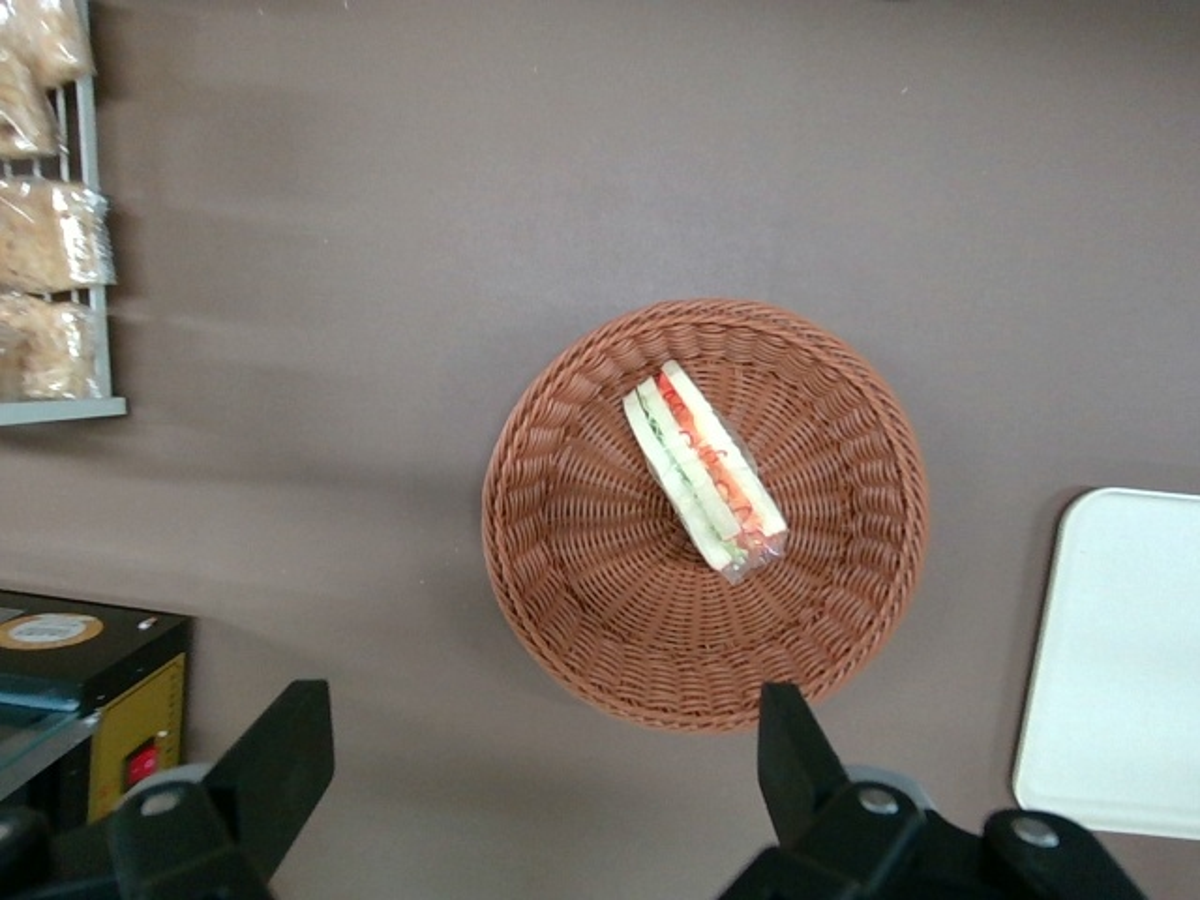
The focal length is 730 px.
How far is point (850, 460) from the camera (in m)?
0.512
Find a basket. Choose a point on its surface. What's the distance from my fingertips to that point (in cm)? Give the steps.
Where the fingertips would meet: at (551, 692), depth ~ 16.3 cm
Basket: at (606, 589), depth ~ 53.2 cm
Forward = object depth - fingertip depth = 53.2 - 16.3 = 36.9 cm
Right of the fingertips ~ 1.3 cm
Down from the fingertips ~ 4.2 cm
Distance = sqrt(forward**2 + right**2 + down**2) = sqrt(36.9**2 + 1.3**2 + 4.2**2) = 37.2 cm
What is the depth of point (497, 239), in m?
0.511
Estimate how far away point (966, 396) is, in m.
0.523
